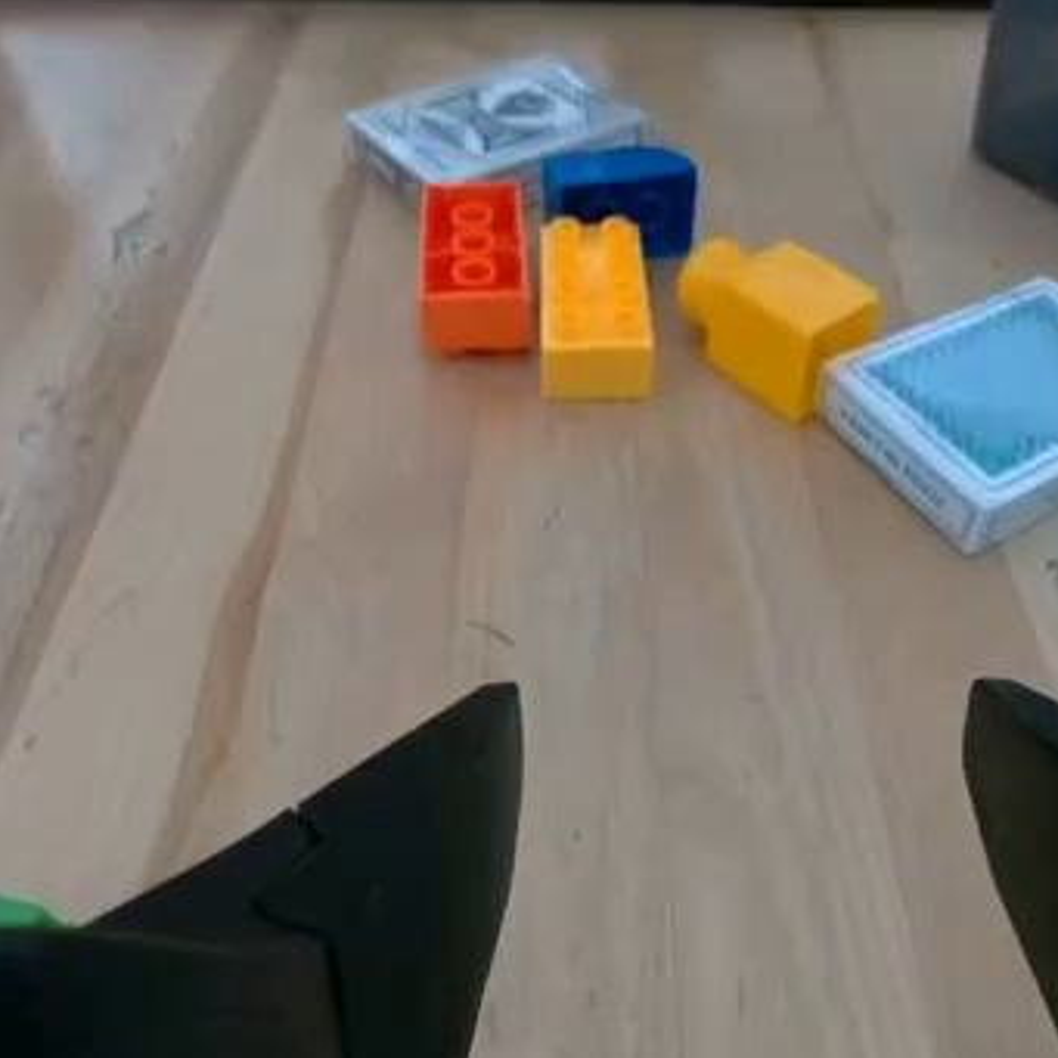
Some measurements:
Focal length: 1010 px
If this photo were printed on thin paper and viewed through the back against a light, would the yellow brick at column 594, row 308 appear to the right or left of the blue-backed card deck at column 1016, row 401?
right
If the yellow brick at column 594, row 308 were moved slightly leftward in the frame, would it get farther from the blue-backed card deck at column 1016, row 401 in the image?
yes
